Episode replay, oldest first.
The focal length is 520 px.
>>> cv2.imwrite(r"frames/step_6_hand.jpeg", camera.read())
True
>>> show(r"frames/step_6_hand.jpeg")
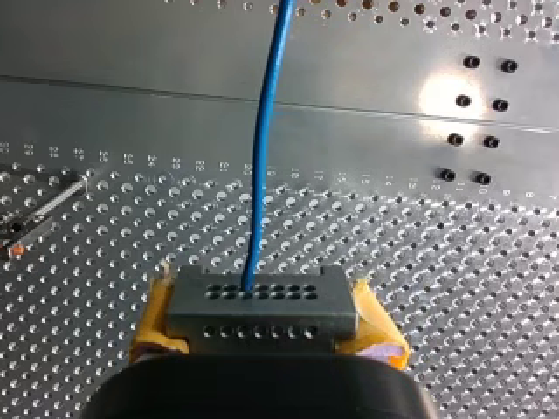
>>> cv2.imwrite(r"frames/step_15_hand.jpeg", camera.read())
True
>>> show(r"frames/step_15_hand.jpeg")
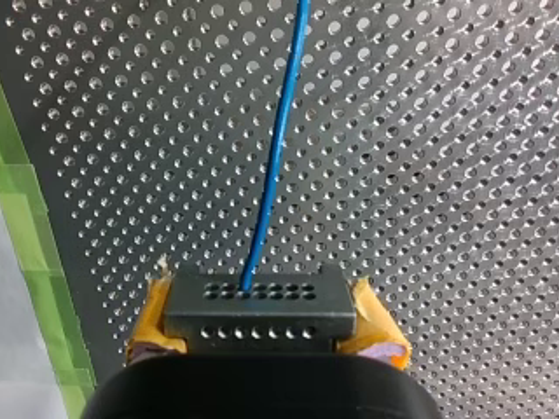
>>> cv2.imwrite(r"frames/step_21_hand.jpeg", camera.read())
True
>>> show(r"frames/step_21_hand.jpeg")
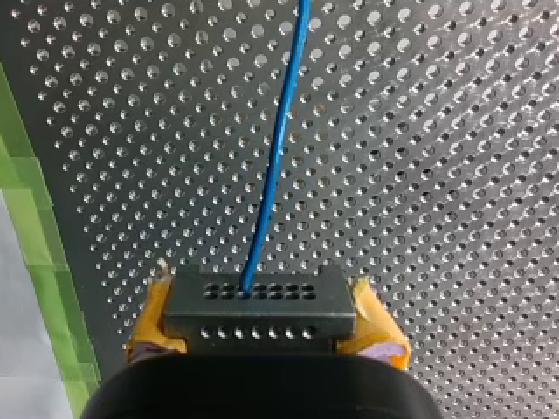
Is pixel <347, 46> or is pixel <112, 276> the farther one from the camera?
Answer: Pixel <112, 276>.
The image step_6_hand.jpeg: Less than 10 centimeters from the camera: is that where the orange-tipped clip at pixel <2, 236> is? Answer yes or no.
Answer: No.
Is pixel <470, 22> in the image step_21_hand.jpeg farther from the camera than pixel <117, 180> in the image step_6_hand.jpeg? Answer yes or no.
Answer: No.
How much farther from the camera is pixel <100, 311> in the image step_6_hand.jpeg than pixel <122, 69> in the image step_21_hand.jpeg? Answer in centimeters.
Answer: 8.2 centimeters.
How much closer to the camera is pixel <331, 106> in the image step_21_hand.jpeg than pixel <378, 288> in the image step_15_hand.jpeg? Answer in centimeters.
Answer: 8.8 centimeters.
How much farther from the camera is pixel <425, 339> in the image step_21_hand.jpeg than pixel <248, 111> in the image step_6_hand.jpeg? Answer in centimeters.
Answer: 7.9 centimeters.
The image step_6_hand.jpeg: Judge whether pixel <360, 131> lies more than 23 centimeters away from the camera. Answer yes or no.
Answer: Yes.
